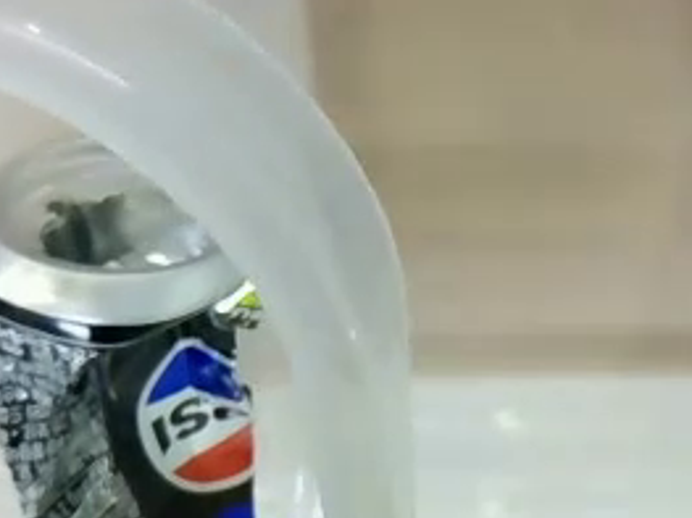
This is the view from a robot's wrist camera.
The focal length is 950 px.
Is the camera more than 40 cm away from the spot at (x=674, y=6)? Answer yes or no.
no
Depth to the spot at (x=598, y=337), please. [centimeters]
35.7
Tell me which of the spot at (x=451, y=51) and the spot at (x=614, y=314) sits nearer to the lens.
spot at (x=451, y=51)
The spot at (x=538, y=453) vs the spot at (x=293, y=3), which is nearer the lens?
spot at (x=293, y=3)
